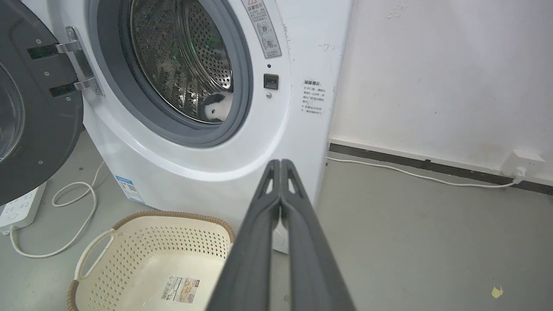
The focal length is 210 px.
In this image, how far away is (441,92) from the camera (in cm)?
69.1

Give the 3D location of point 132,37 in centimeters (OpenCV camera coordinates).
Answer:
(-31.0, -25.4, 45.1)

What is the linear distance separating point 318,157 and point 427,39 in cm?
60.6

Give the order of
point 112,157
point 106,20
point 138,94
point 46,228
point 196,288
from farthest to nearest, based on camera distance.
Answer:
point 46,228, point 112,157, point 196,288, point 138,94, point 106,20

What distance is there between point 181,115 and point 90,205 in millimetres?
527

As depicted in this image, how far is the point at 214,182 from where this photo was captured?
0.479 m

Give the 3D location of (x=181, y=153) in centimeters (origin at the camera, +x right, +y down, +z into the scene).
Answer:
(-21.8, 0.1, 49.3)

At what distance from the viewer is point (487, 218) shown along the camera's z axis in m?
0.672

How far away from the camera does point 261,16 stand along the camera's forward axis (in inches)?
10.67

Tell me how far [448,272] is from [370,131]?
0.519 m

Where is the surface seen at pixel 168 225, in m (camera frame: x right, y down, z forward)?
(-0.271, 0.183, 0.534)

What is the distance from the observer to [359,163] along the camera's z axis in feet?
2.939

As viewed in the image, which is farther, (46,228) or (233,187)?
(46,228)

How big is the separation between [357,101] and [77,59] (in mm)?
824

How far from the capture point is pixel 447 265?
1.846 feet

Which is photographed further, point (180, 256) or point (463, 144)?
point (463, 144)

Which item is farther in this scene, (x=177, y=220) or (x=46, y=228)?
(x=46, y=228)

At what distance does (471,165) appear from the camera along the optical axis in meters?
0.773

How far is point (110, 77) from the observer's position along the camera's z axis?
1.402 feet

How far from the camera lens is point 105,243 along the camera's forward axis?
0.608 metres

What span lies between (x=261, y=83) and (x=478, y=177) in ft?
3.125

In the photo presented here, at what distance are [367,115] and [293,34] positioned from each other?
665mm

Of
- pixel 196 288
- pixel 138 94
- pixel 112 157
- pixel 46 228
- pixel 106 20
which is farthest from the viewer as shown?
pixel 46 228
